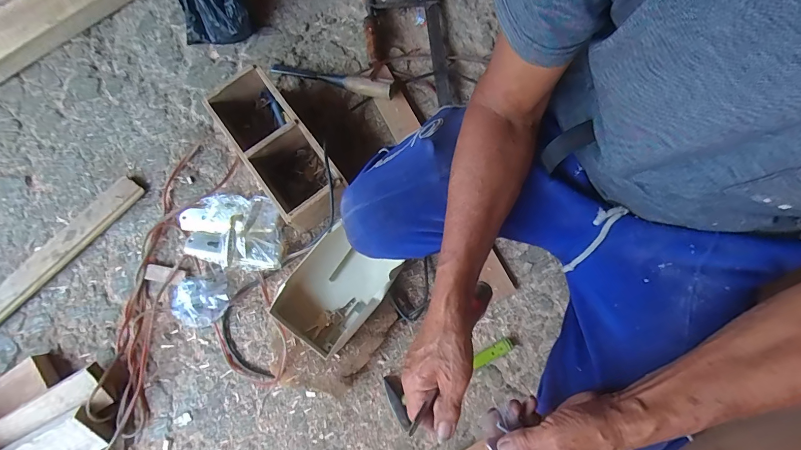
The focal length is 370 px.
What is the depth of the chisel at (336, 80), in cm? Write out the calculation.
Edge pixels: (270, 68), (394, 91)
Physical size ≈ 26.4 cm
Apparent size = √((394 − 270)² + (91 − 68)²) = 126 px
Depth = focal length × physical size / apparent size = 370 × 26.4 / 126 = 77.5 cm
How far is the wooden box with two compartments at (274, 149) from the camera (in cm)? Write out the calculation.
Edge pixels: (229, 81), (327, 218)
Physical size ≈ 31.9 cm
Apparent size = √((327 − 229)² + (218 − 81)²) = 168 px
Depth = focal length × physical size / apparent size = 370 × 31.9 / 168 = 70.3 cm
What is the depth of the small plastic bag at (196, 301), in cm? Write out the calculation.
Edge pixels: (170, 301), (230, 301)
Physical size ≈ 11.1 cm
Apparent size = 230 − 170 = 60 px
Depth = focal length × physical size / apparent size = 370 × 11.1 / 60 = 68.5 cm
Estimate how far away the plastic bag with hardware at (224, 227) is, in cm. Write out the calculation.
Edge pixels: (179, 227), (281, 227)
Physical size ≈ 19.3 cm
Apparent size = 281 − 179 = 102 px
Depth = focal length × physical size / apparent size = 370 × 19.3 / 102 = 70.0 cm
